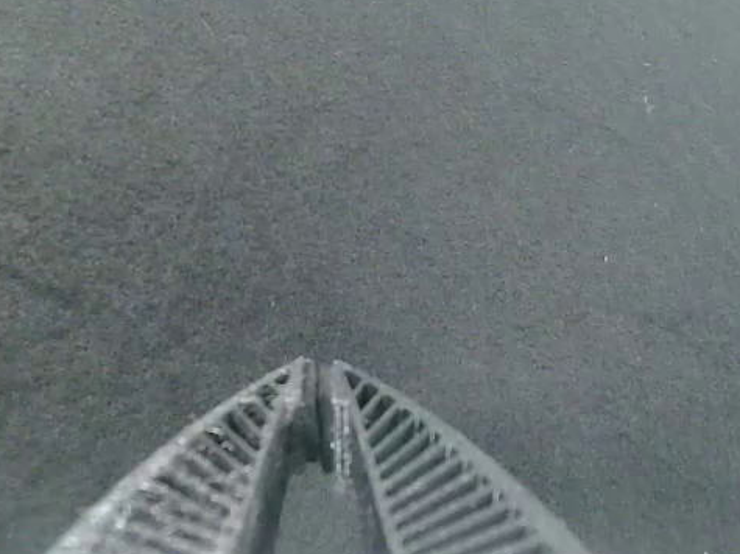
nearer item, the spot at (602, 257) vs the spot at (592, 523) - The spot at (592, 523).
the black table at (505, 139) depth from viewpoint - 26.8 centimetres.
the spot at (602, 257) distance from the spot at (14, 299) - 18.8 centimetres.
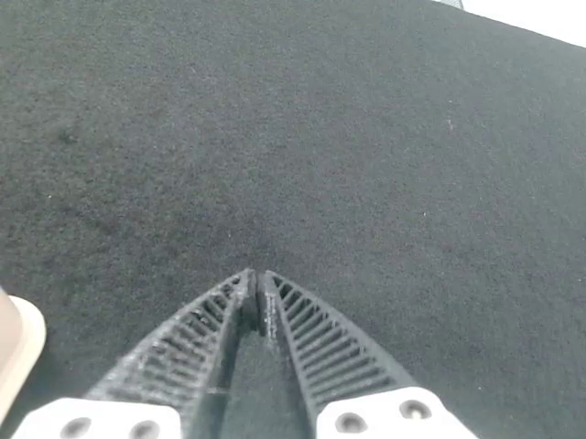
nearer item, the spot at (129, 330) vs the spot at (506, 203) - The spot at (129, 330).
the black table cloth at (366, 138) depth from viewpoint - 28.2 centimetres.
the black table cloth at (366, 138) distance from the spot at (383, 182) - 3.5 centimetres.
